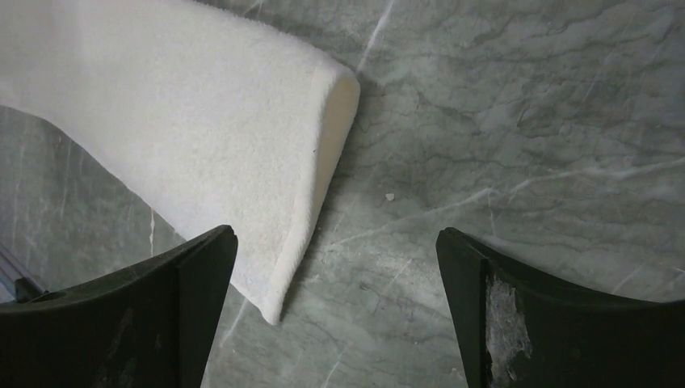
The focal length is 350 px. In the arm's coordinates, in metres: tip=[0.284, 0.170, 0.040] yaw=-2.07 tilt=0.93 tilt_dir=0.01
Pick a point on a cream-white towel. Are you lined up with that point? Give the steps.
Cream-white towel: at (186, 121)
Spot straight below the gripper: (374, 224)
Offset right in the picture ~ -0.143 m
Offset up in the picture ~ 0.059 m
Picture right, in the arm's axes = (cos(yaw), sin(yaw)) = (cos(-2.07), sin(-2.07)) = (-0.479, -0.878)
Picture up, in the arm's axes = (-sin(yaw), cos(yaw)) = (0.878, -0.479)
Move = offset right * picture right + offset up * picture up = -0.143 * (-0.479, -0.878) + 0.059 * (0.878, -0.479) = (0.120, 0.097) m
New position = tip + move = (0.284, 0.170) + (0.120, 0.097) = (0.404, 0.267) m
Length of the move = sqrt(0.120**2 + 0.097**2) = 0.154 m
Lined up (within 0.02 m)? 0.154 >= 0.02, so no
